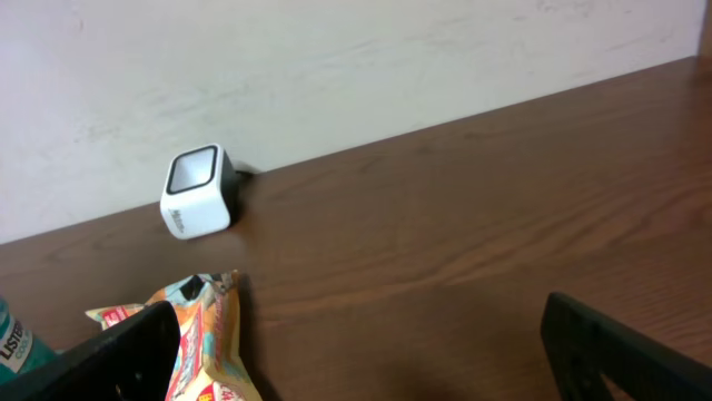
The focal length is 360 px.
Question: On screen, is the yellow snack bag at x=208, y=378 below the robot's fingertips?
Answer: yes

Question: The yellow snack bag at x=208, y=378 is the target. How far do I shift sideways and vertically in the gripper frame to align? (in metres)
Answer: 0.091 left / 0.126 down

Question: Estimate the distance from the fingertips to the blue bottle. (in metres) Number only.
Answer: 0.322

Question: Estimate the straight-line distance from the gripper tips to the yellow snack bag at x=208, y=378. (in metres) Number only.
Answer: 0.178

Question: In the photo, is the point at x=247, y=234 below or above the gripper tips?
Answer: above

